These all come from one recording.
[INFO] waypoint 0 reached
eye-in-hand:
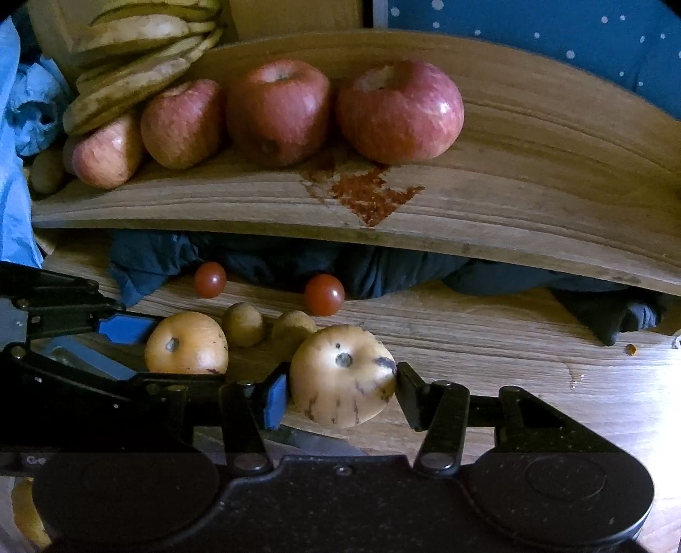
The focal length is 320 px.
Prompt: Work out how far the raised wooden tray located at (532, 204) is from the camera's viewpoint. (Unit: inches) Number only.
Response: 6.0

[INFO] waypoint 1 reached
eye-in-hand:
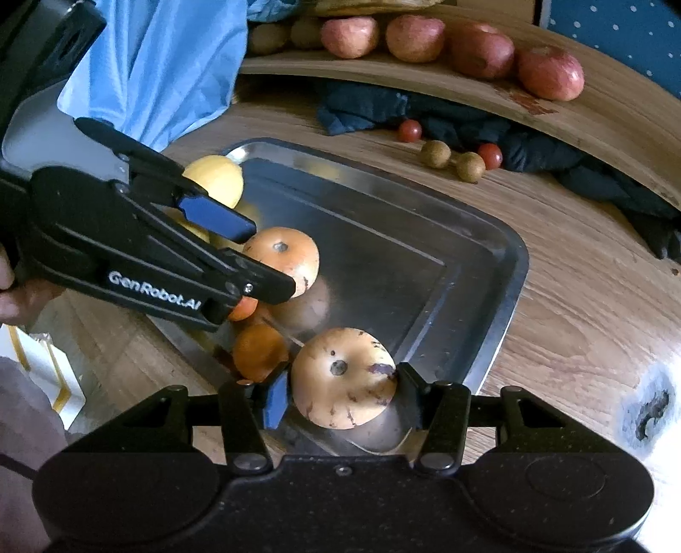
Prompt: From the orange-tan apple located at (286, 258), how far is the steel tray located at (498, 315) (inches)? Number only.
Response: 5.2

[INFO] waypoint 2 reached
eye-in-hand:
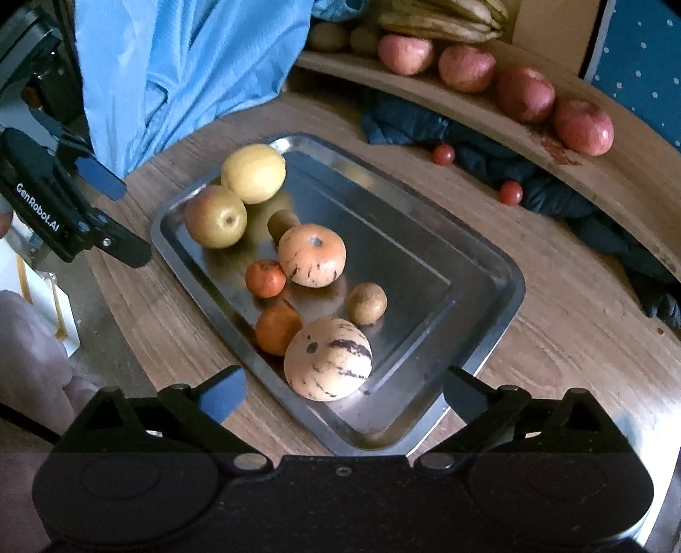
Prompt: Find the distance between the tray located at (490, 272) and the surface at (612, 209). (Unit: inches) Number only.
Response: 5.8

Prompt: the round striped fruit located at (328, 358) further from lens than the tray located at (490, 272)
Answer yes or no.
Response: no

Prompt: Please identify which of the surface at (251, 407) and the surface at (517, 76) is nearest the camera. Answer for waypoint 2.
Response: surface at (251, 407)

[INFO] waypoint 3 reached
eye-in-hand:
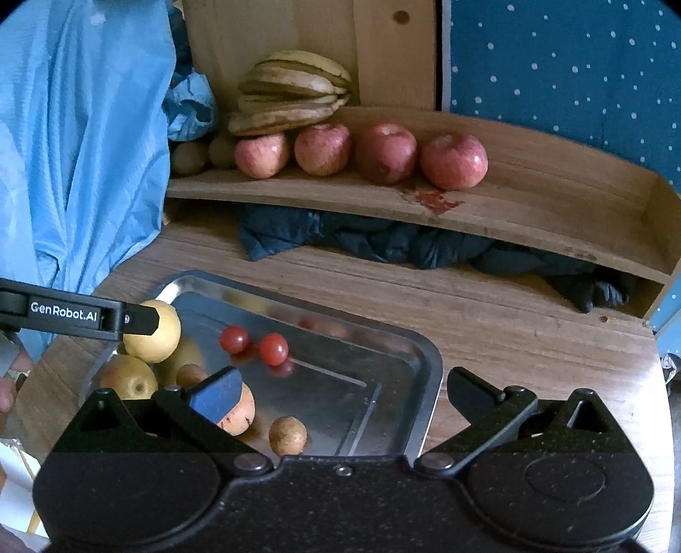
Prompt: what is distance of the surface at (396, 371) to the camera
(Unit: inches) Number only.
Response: 9.8

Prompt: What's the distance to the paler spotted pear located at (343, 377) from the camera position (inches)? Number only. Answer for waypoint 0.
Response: 4.8

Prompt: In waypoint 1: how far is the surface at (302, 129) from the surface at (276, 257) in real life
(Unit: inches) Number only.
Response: 8.9

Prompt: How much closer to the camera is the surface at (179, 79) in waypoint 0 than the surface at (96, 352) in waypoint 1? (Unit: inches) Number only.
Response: 1.2

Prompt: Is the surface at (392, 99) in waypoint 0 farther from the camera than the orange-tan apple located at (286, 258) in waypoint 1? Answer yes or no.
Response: no

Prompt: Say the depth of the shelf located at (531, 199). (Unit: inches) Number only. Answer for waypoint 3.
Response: 11.3

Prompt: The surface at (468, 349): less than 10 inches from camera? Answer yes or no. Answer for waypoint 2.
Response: yes

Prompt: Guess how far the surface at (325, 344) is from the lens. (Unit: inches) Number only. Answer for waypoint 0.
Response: 5.1

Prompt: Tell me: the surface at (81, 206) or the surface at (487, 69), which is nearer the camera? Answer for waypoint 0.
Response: surface at (487, 69)

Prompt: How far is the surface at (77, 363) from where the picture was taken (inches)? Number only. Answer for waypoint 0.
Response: 7.4

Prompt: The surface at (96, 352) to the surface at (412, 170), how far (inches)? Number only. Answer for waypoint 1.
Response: 12.7

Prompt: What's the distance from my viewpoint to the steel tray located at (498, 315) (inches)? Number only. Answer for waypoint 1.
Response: 7.0

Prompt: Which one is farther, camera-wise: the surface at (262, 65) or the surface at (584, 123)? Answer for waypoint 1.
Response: surface at (262, 65)

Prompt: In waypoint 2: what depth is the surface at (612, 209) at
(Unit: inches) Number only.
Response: 8.4

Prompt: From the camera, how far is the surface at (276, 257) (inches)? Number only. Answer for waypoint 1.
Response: 7.2

